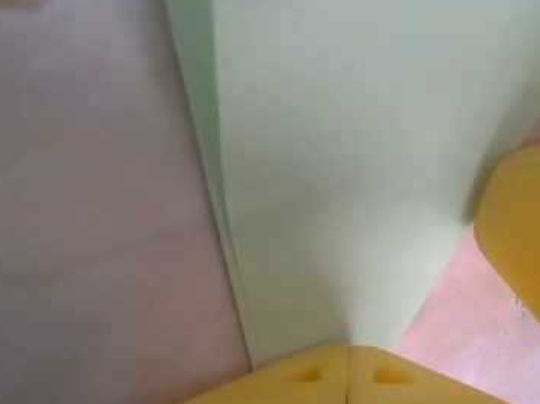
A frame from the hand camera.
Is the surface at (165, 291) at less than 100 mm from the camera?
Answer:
Yes
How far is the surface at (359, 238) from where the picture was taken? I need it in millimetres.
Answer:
84
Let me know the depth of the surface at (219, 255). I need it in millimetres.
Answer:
75
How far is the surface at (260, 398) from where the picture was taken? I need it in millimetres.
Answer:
75
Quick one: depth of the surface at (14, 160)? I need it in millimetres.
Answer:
59
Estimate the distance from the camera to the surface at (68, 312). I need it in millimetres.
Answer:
68
